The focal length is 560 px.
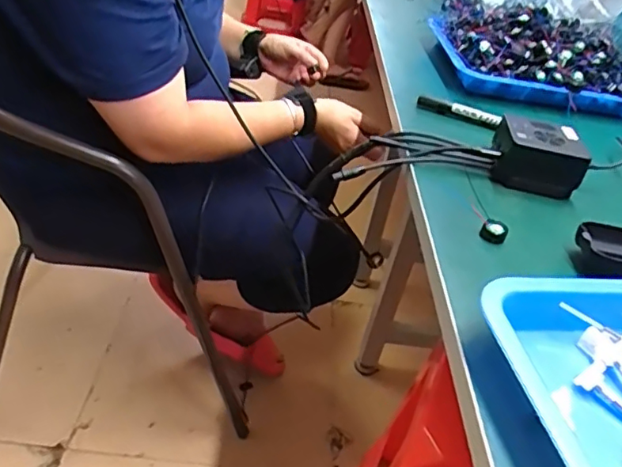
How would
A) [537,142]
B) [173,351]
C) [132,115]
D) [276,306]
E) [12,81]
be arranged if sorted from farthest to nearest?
[173,351] > [276,306] > [12,81] > [132,115] > [537,142]

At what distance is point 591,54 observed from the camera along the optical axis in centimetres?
77.6

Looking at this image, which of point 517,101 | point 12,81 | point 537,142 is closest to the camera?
point 537,142

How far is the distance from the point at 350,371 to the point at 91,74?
0.887m

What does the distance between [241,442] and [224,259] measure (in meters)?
0.432

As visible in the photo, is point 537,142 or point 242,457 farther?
point 242,457

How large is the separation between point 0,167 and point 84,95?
18.4 centimetres

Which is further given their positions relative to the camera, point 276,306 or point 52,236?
point 276,306

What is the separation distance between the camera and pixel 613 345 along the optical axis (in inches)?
14.42

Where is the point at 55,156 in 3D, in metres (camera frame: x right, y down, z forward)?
(-0.343, -0.104, 0.755)

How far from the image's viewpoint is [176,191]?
0.817 meters

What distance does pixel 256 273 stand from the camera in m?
0.934

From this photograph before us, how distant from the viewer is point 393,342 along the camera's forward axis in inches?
49.75

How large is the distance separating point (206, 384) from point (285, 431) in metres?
0.208

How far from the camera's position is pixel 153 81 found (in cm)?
71.1

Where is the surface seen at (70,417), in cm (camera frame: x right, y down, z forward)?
(-48.1, 36.7, 112.1)

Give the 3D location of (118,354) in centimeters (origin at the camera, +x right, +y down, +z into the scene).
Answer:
(-43.7, 27.6, 127.5)

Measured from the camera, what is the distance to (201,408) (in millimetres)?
1173

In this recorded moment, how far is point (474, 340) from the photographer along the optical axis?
1.239ft

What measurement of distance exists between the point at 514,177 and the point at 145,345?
1.001 m

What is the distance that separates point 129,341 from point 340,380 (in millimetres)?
498

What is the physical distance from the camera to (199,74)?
810 millimetres
